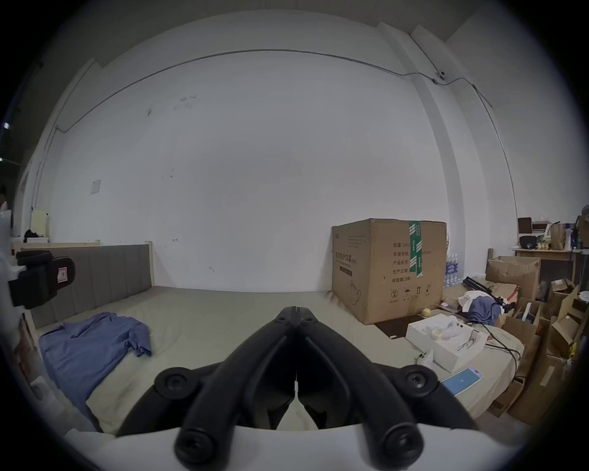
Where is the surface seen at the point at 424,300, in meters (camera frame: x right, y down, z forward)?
(0.697, 0.345, 0.724)

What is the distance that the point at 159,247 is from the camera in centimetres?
119.4

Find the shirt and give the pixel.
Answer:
(89, 347)

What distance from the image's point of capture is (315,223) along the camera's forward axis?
1325mm

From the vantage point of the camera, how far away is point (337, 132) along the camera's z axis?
1.362m

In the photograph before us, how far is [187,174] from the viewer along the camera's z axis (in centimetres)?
123.1

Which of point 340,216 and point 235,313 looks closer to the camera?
point 235,313

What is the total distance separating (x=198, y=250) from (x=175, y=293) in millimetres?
379

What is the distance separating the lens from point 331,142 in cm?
135.2

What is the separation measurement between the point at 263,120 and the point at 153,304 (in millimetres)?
1626

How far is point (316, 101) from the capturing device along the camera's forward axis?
135.5 cm

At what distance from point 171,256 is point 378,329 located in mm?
1518

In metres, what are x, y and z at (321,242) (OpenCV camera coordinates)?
(0.208, 0.047, 1.327)

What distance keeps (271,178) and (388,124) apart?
1388 mm

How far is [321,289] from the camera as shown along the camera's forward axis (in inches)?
51.78

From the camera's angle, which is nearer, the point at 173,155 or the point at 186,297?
the point at 186,297

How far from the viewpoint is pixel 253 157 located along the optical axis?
1.290m

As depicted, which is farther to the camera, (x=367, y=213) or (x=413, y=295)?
(x=367, y=213)
